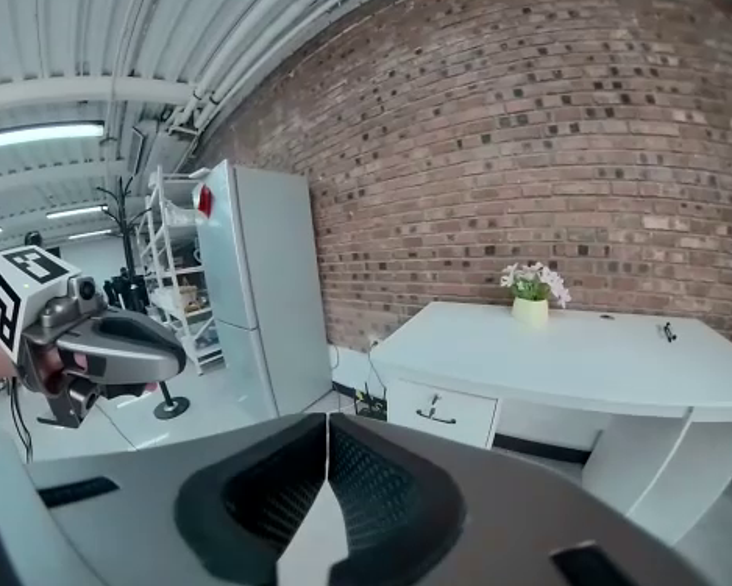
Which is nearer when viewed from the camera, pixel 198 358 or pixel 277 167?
pixel 277 167

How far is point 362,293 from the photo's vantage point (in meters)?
1.45

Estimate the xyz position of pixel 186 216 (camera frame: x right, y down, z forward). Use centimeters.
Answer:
(-173.3, -77.5, 186.3)

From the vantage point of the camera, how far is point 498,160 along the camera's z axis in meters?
0.89

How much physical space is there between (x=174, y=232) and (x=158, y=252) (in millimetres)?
803

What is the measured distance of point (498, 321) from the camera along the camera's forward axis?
83.4cm

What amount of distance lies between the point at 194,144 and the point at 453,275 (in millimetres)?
3186

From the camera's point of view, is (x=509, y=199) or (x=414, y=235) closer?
(x=509, y=199)

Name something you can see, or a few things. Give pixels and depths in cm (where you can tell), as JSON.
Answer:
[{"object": "flower pot", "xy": [531, 307], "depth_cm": 76.3}, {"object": "desk", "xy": [582, 357]}, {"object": "grey fridge", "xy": [262, 310], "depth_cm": 118.3}]

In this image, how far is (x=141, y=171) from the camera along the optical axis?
7.876 ft

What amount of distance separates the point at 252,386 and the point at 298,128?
1770 millimetres

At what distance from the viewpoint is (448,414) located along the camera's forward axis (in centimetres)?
62.5

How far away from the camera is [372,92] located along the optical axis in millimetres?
1095

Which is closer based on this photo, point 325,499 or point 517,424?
point 325,499

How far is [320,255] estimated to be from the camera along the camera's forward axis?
62.43 inches

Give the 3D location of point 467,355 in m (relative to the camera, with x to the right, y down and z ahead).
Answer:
(0.279, 0.168, 0.622)

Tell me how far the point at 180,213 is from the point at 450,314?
2.43m

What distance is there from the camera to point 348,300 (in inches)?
60.09
